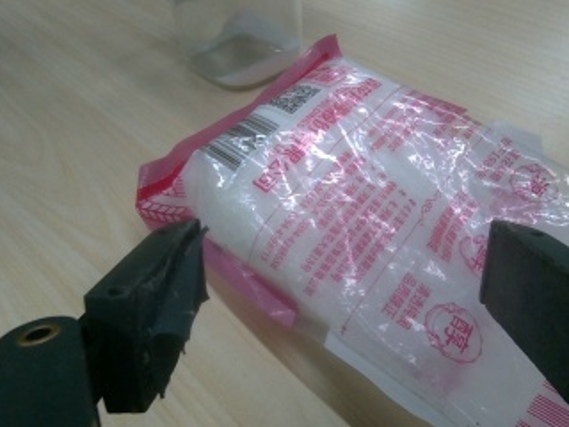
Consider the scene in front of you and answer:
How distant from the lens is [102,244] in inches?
7.34

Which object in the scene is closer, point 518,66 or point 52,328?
point 52,328

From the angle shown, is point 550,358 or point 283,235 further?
point 283,235

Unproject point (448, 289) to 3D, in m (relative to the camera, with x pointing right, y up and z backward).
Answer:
(0.057, -0.026, -0.131)

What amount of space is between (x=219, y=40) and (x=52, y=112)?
0.389 feet

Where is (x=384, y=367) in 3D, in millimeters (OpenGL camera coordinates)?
(34, -51, -127)

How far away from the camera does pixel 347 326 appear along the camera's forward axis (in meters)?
0.128

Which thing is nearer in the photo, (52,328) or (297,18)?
(52,328)

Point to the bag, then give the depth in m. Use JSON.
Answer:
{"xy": [358, 178], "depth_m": 0.147}

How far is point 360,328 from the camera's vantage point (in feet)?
0.415

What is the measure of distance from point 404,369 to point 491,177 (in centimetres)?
8.6

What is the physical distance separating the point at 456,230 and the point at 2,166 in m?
0.242

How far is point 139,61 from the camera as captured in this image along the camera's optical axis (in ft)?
0.968

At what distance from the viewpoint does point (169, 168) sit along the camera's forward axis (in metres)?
0.161

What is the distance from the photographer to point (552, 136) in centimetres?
21.8

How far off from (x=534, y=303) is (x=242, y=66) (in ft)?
0.718

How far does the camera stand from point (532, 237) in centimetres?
8.2

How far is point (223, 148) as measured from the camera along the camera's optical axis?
6.20 inches
